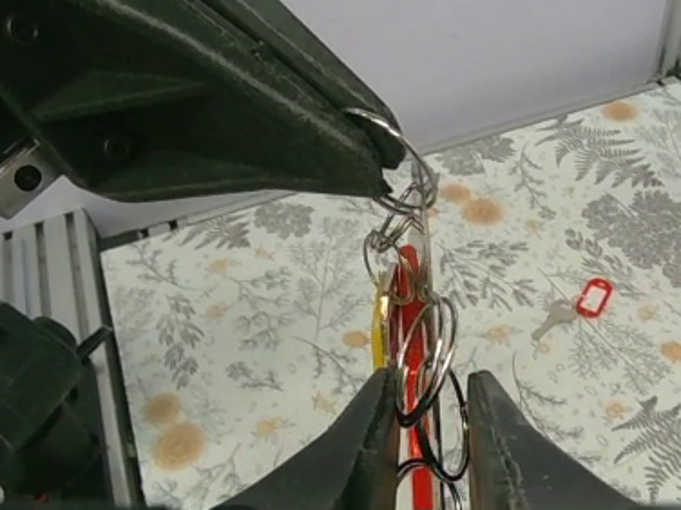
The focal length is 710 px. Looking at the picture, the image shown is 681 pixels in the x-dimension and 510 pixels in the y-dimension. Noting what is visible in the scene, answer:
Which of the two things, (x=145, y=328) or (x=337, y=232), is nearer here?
(x=145, y=328)

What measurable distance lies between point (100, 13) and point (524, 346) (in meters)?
0.494

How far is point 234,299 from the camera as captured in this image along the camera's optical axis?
0.654 m

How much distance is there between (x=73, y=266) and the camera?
2.317ft

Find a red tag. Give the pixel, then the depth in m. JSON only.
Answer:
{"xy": [591, 297], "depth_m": 0.595}

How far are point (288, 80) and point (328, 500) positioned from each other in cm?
7.6

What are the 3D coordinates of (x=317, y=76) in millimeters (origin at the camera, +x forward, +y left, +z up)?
(129, 4, 32)

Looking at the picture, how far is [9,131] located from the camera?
0.177 meters

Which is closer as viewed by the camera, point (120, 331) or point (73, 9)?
point (73, 9)

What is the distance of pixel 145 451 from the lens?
55.0 cm

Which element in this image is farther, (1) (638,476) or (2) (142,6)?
(1) (638,476)

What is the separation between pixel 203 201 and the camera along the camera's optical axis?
76.5 centimetres

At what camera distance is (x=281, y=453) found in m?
0.531

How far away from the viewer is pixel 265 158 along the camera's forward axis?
0.145m

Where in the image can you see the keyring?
(430, 351)

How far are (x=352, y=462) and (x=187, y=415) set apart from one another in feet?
1.640

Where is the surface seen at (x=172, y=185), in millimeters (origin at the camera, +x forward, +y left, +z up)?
(166, 37, 15)

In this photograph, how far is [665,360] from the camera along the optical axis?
1.767ft

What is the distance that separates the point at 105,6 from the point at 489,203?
605 mm
